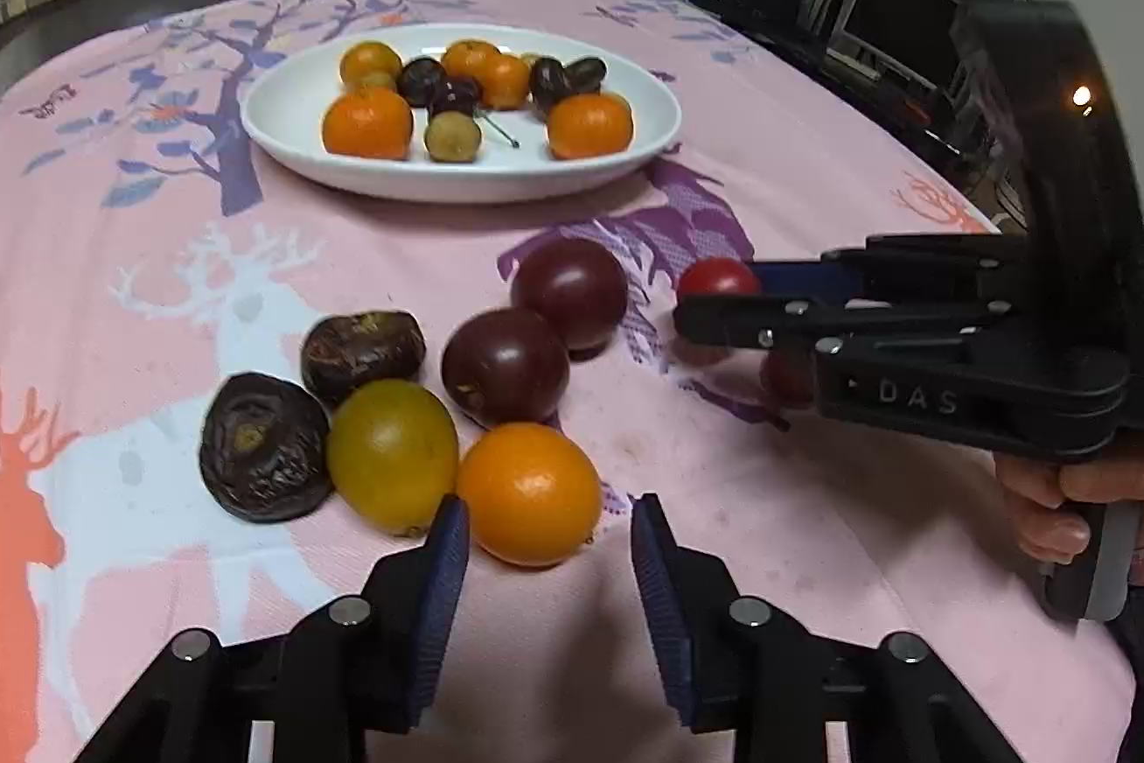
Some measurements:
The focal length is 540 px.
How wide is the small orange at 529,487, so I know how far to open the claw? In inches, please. 1.5 in wide.
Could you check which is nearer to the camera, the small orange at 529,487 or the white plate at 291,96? The small orange is nearer.
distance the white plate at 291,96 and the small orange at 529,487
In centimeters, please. I'd say 29.1 cm.
